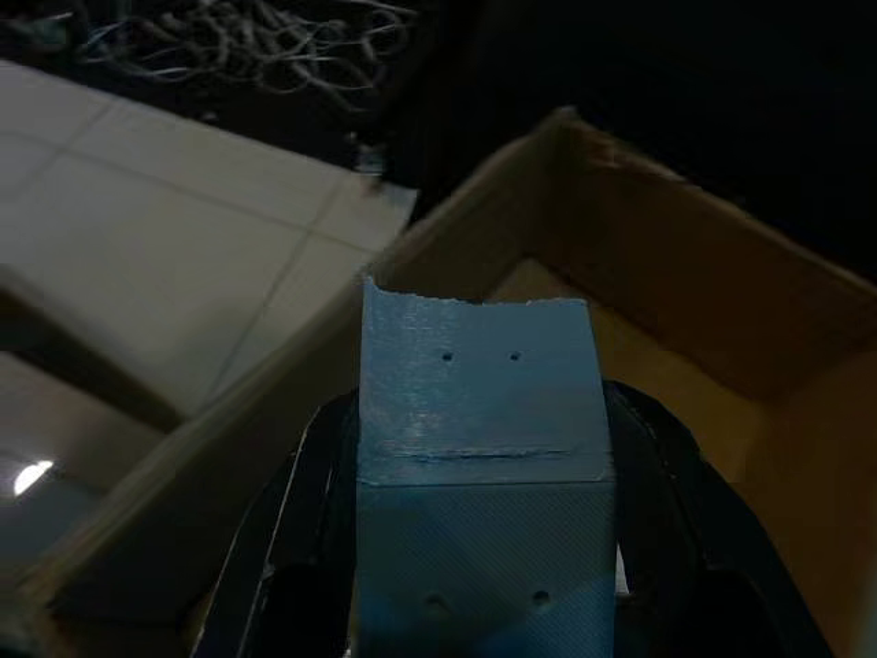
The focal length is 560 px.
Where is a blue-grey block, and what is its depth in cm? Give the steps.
Position in the image: (485, 480)
Edge pixels: (359, 470), (611, 470)
Size in the image = 611 - 359 = 252 px
Real size ≈ 3.8 cm
Distance from the camera = focal length × real size / size in the image = 560 × 3.8 / 252 = 8.4 cm
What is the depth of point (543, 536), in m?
0.086
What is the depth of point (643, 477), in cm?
8.3
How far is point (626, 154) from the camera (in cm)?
44.2
